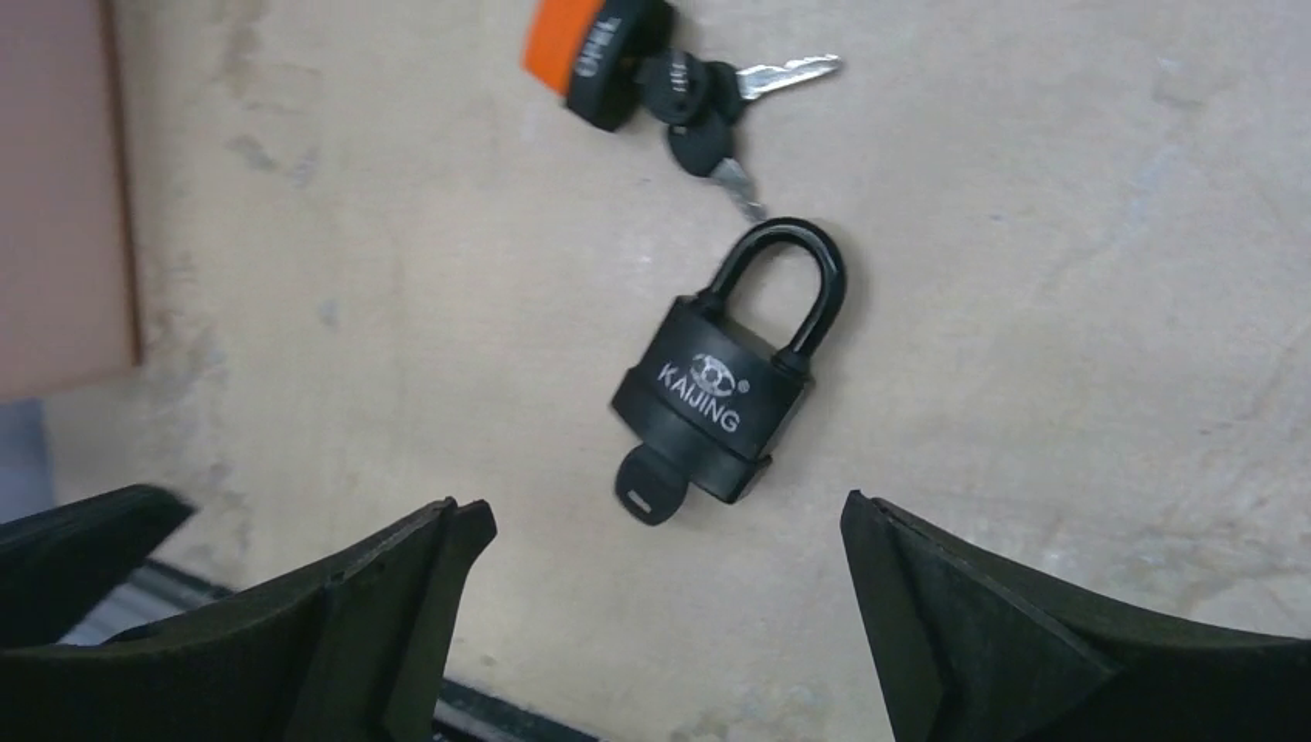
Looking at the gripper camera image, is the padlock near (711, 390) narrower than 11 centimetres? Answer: yes
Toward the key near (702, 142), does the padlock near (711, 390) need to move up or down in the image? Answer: up
